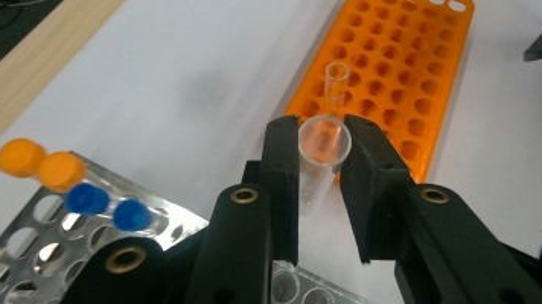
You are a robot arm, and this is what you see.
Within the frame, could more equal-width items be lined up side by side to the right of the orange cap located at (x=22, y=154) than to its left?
yes
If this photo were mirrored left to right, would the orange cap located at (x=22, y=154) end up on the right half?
yes
